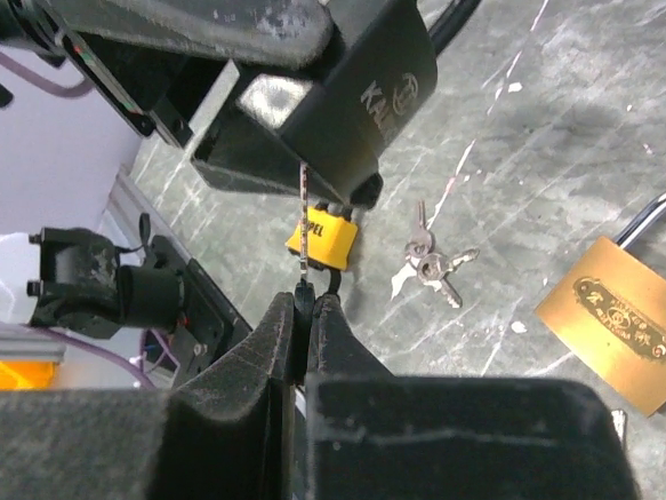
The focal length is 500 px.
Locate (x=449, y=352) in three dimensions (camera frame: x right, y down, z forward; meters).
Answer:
(0.070, 0.061, 0.297)

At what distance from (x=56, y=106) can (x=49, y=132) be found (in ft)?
0.114

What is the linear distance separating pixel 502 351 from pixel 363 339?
10.1cm

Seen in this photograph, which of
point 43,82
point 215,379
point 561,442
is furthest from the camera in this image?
point 43,82

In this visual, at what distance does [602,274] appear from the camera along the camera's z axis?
0.231m

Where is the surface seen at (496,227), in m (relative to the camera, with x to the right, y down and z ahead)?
(0.095, -0.013, 0.289)

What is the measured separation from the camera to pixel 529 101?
11.30 inches

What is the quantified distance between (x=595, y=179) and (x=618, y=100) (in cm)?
4.2

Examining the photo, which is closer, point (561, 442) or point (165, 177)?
point (561, 442)

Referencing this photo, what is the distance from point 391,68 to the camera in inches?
4.96

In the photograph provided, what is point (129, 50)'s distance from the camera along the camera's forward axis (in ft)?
0.522

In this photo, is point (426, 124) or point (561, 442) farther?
point (426, 124)

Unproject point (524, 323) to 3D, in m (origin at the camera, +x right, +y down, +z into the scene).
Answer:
(0.104, 0.039, 0.268)

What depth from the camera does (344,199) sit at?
0.496 feet

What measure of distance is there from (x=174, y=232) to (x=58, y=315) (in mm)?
186

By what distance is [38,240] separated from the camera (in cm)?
41.2

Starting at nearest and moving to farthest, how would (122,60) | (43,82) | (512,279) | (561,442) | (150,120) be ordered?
(561,442) → (122,60) → (150,120) → (512,279) → (43,82)

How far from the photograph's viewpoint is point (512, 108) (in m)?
0.294

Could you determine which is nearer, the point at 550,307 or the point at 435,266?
the point at 550,307

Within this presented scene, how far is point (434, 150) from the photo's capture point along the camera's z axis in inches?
12.98

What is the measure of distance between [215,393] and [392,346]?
262mm

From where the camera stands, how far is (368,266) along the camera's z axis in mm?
355

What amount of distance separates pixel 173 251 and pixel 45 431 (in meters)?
0.547
